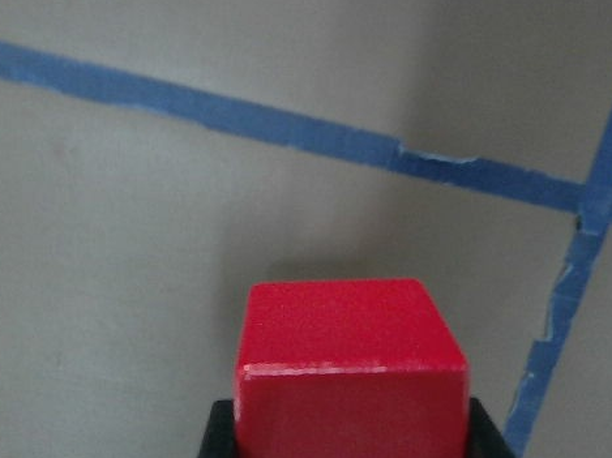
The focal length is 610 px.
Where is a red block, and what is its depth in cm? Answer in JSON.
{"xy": [352, 368], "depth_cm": 13.0}
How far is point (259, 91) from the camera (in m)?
0.173
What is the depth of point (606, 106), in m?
0.175
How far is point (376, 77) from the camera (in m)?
0.172
